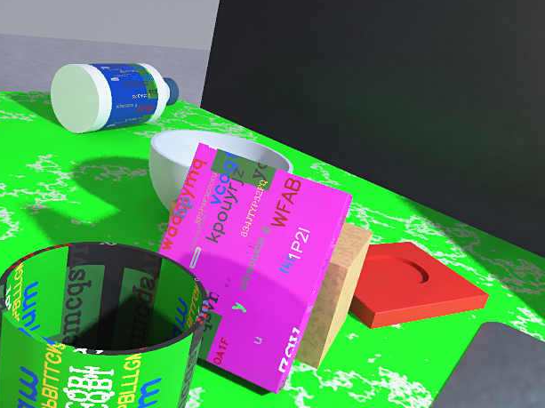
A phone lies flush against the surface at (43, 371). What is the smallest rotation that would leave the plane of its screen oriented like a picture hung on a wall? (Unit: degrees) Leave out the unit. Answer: 0
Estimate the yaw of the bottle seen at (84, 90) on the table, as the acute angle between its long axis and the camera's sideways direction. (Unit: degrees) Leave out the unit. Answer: 61
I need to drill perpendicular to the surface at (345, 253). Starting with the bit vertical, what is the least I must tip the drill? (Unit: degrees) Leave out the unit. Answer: 0
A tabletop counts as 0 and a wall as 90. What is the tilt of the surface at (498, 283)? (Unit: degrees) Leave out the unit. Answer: 0
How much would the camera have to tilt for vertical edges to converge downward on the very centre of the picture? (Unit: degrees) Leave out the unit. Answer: 69
